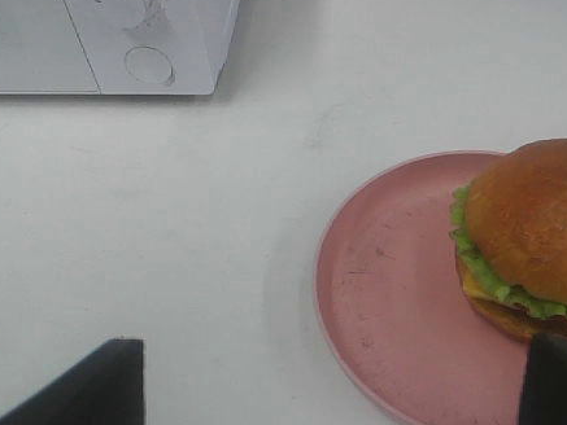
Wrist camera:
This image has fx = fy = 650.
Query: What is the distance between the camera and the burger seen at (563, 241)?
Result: approximately 0.313 meters
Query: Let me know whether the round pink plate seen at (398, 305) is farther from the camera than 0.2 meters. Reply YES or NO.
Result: YES
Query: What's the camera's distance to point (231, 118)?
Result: approximately 0.533 meters
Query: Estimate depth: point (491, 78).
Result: approximately 0.539 meters
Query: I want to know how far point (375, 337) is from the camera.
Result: approximately 0.384 meters
